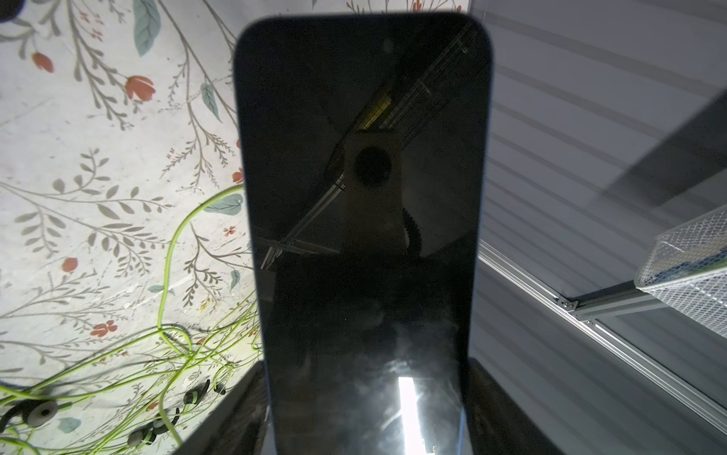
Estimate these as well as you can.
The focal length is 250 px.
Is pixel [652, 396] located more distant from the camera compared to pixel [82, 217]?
Yes
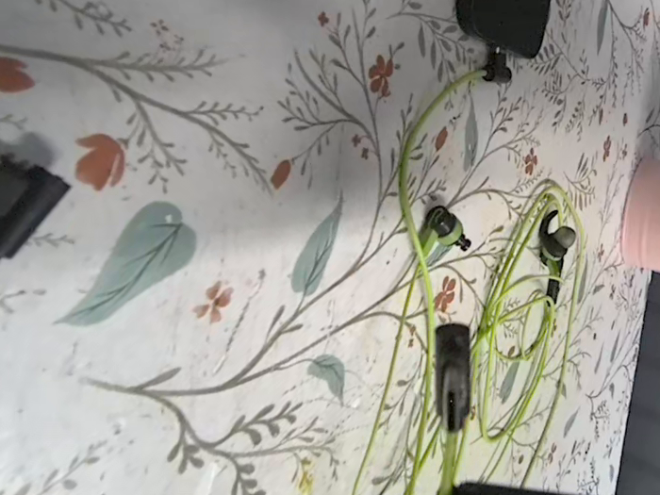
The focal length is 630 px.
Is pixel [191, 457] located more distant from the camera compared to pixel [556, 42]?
No
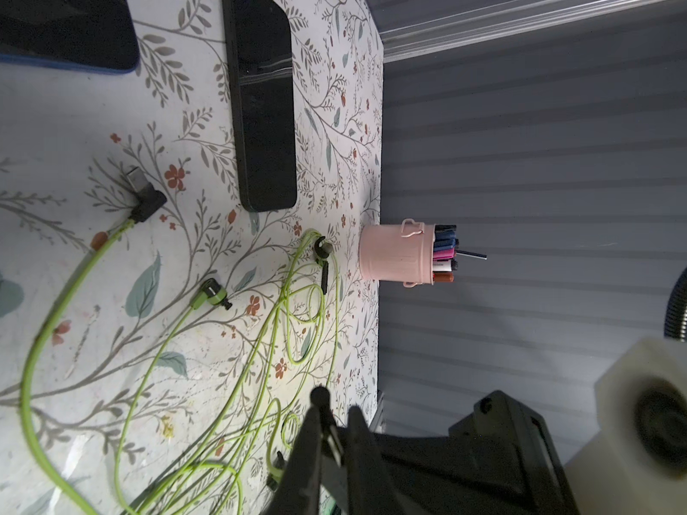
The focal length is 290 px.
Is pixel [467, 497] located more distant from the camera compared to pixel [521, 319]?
No
